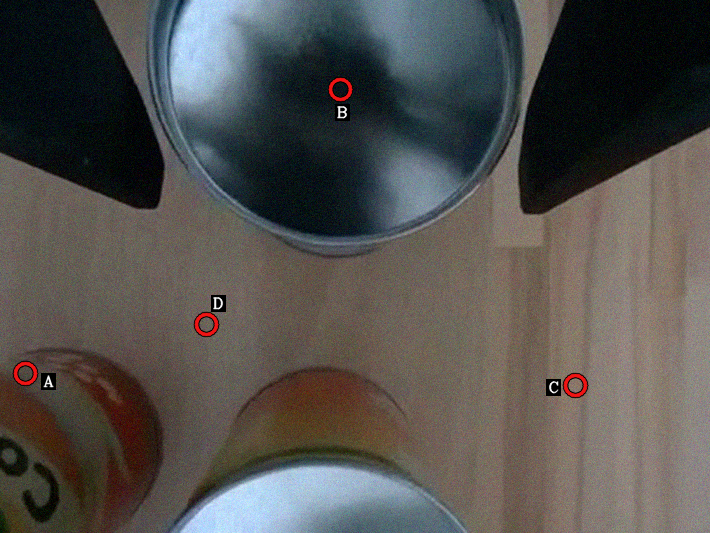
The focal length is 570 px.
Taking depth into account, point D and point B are 0.12 m apart.
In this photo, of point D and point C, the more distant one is point C.
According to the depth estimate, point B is 0.10 m from the camera.
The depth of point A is 0.15 m.
